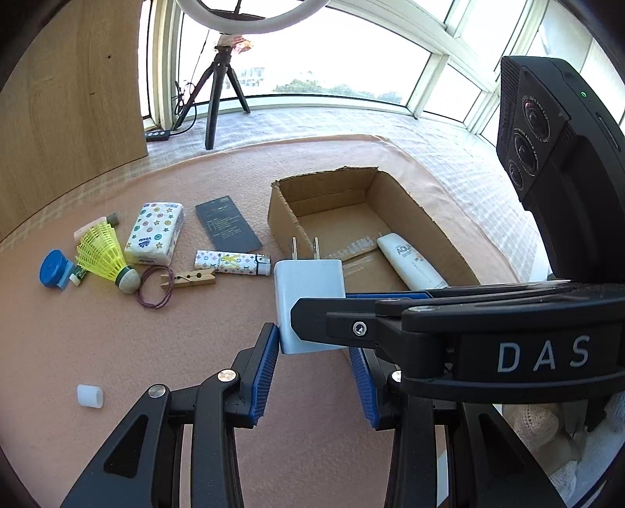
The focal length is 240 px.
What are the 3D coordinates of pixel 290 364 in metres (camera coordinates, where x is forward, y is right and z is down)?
(0.207, -0.021, 0.088)

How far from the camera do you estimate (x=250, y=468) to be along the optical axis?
0.476ft

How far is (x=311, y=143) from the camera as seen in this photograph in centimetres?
42.4

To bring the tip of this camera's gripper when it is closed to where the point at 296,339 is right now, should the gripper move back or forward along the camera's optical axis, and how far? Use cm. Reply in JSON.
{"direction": "back", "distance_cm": 2.3}

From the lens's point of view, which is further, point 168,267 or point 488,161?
point 488,161

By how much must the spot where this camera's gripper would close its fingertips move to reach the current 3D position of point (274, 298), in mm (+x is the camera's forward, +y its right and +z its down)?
(108, -39, -3)

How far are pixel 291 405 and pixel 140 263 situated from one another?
0.212 meters

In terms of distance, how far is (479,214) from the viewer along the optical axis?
47.3 centimetres

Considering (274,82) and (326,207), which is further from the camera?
(274,82)

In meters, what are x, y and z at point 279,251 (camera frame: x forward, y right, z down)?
(0.270, -0.039, -0.018)

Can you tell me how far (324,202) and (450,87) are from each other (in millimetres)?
1156

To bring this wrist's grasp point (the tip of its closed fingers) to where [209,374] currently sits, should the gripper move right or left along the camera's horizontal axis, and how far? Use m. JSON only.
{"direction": "left", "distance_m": 0.092}

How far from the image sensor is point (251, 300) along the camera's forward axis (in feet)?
0.759

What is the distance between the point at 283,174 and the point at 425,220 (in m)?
0.218

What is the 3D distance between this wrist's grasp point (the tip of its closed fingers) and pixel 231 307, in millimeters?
122

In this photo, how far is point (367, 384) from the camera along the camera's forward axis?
7.5cm

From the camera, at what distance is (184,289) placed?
0.718 ft

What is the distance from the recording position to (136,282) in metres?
0.193

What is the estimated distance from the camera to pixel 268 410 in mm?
179

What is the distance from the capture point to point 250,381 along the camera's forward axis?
0.245 feet

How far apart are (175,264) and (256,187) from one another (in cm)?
15.7

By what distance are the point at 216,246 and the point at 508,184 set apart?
3.772 feet

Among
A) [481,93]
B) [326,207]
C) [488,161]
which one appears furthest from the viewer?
[481,93]

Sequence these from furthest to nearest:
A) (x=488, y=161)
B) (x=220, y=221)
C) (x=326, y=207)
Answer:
(x=488, y=161)
(x=326, y=207)
(x=220, y=221)

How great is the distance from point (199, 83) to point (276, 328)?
45.8 cm

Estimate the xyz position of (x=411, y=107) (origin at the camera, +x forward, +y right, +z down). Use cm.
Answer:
(77.5, 40.1, -65.8)
